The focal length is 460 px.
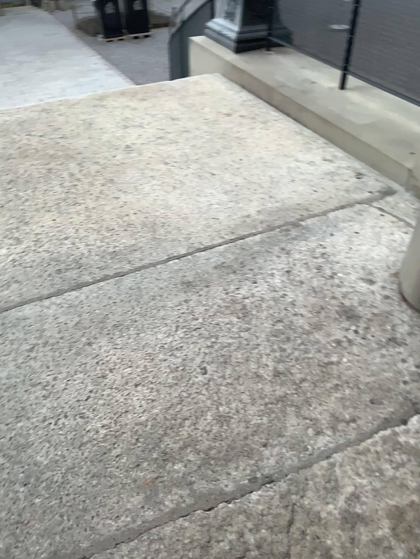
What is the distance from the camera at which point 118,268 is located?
2158 mm

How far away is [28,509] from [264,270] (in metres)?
1.31

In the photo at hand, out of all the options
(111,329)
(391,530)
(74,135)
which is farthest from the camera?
(74,135)

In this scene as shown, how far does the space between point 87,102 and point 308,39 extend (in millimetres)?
1897

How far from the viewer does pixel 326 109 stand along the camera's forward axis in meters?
3.23

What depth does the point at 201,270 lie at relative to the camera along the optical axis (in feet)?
7.02

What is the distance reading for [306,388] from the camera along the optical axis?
1641mm

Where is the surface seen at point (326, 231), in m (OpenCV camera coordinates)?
(0.60, -0.22, 2.37)

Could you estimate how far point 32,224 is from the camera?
2455mm

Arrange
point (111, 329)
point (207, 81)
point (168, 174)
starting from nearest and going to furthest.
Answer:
point (111, 329) < point (168, 174) < point (207, 81)

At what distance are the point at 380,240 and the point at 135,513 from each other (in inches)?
66.2

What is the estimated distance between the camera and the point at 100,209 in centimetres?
256

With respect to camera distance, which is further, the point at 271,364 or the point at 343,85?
the point at 343,85

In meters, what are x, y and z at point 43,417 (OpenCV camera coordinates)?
(-0.56, 0.48, 1.56)

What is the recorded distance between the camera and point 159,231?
7.82 ft

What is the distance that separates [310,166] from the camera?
9.50 feet

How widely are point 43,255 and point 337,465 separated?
1.61 metres

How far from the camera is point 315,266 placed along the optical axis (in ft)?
7.07

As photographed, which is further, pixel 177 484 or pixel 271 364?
pixel 271 364

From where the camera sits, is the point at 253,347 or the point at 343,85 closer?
the point at 253,347

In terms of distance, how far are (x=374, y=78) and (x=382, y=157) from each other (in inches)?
29.5

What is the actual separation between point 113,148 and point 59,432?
7.05ft

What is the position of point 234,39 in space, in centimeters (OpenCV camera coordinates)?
(23, -214, 423)
